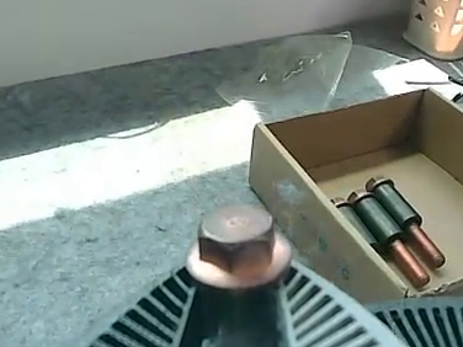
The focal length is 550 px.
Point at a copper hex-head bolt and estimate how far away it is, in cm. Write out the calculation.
Location: (238, 251)
Edges: (238, 206), (238, 287)
Size in the image = 287 - 206 = 81 px
True size ≈ 1.6 cm
Distance = focal length × true size / size in the image = 550 × 1.6 / 81 = 10.9 cm
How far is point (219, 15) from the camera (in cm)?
54.0
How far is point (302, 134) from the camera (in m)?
0.384
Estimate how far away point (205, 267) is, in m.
0.109
